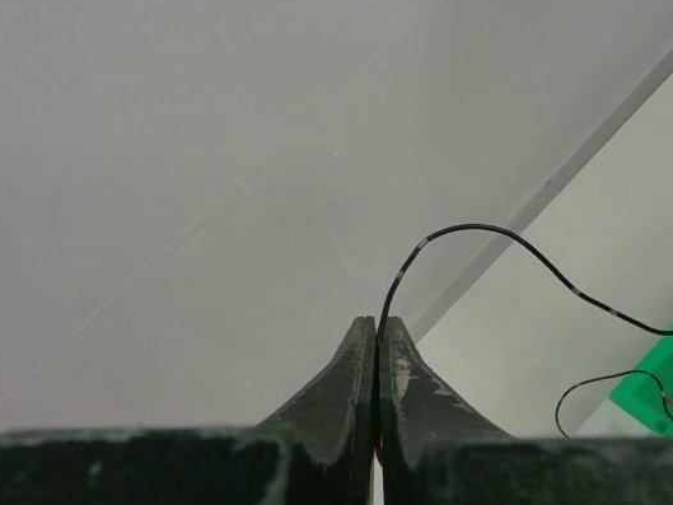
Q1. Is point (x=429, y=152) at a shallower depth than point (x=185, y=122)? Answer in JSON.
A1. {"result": false}

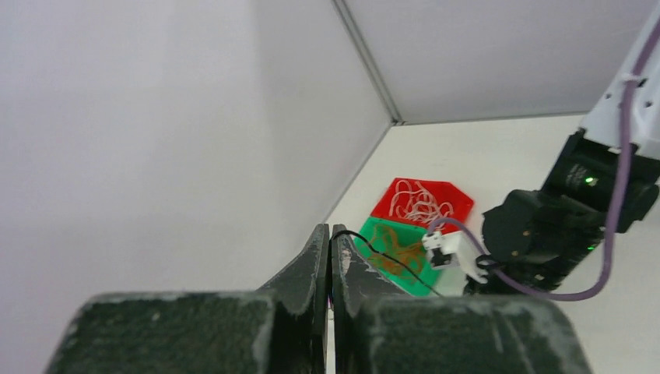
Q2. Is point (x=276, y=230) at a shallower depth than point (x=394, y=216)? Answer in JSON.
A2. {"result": false}

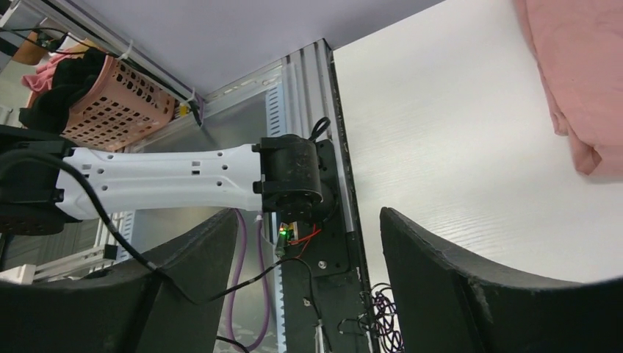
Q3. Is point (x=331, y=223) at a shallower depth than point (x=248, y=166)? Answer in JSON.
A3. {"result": false}

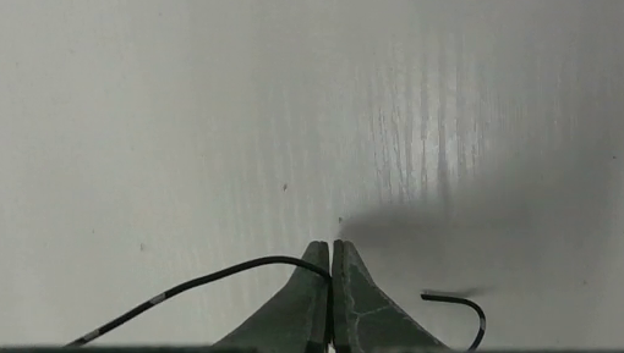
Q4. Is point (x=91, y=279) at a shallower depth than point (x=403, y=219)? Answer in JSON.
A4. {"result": false}

